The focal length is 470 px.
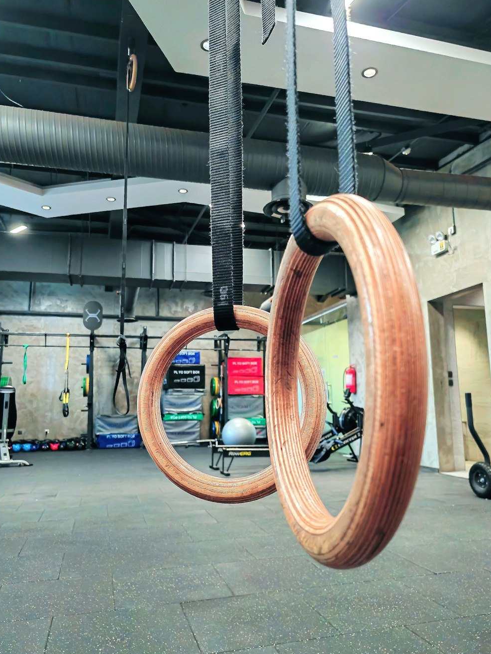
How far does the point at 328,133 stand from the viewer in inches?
214

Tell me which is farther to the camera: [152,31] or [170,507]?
[170,507]

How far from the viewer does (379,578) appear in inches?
102

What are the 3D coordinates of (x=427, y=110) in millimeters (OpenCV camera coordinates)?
(1557, -1852, 4062)

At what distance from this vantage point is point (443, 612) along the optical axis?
2.18m

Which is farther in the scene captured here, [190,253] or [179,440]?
[179,440]

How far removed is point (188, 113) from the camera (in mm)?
5066

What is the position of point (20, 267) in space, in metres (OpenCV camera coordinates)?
(-3.38, -0.90, 7.14)

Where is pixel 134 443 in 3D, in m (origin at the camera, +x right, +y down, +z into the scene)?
(-2.34, 2.45, 10.00)

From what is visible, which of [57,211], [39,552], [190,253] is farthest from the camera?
[190,253]

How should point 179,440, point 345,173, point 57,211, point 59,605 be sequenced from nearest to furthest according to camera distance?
point 345,173 → point 59,605 → point 57,211 → point 179,440

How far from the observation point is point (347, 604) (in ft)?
7.48

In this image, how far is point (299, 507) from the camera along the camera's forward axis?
50 cm

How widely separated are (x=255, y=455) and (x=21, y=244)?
5.14 metres

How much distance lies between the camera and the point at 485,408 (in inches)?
291

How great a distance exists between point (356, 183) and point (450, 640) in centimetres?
215

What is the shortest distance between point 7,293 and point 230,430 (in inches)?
259

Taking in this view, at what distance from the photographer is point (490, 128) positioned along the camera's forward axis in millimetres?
5329

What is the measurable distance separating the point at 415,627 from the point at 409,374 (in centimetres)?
221

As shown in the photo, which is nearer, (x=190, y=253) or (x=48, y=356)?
(x=190, y=253)

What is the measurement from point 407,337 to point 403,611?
2.35 m

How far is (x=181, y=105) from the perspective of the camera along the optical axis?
16.2 ft

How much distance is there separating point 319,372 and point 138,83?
3.90m
